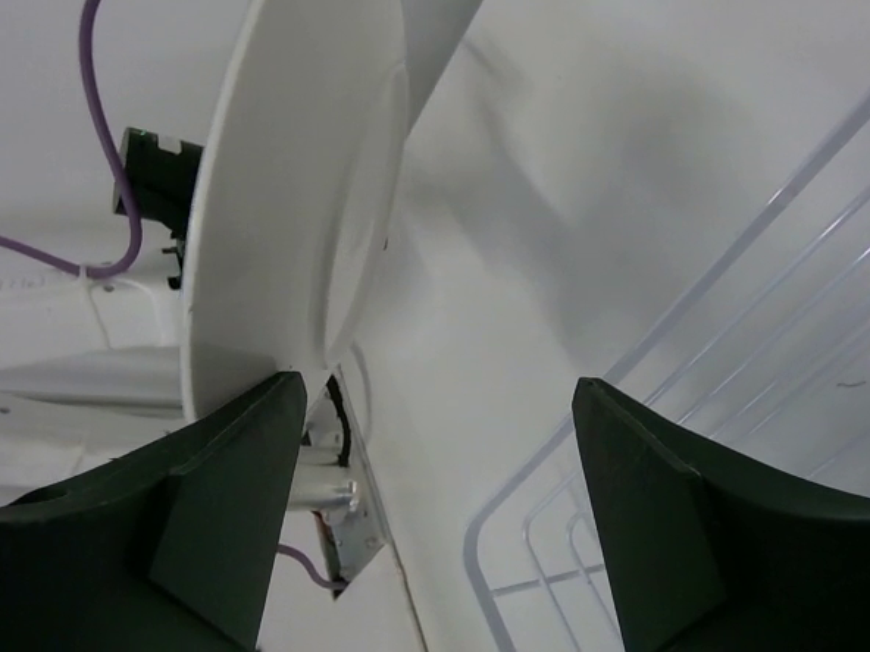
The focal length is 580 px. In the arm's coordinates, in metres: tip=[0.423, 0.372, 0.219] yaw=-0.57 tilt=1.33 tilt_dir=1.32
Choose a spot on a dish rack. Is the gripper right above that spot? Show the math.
Dish rack: at (792, 376)
Spot straight below the gripper: (800, 436)
Error right in the image ≈ 0.001 m
Error up in the image ≈ 0.029 m
Image right, in the arm's axes = (cos(yaw), sin(yaw)) = (cos(-0.57), sin(-0.57)) = (0.842, -0.540)
Image up, in the arm's axes = (-sin(yaw), cos(yaw)) = (0.540, 0.842)
Move = error right · image right + error up · image up = 0.001 · (0.842, -0.540) + 0.029 · (0.540, 0.842) = (0.017, 0.024) m
Goal = tip + move = (0.423, 0.372) + (0.017, 0.024) = (0.440, 0.396) m
Distance to move = √(0.017² + 0.024²) = 0.029 m
Lined up (within 0.02 m)? 0.029 ≥ 0.02, so no
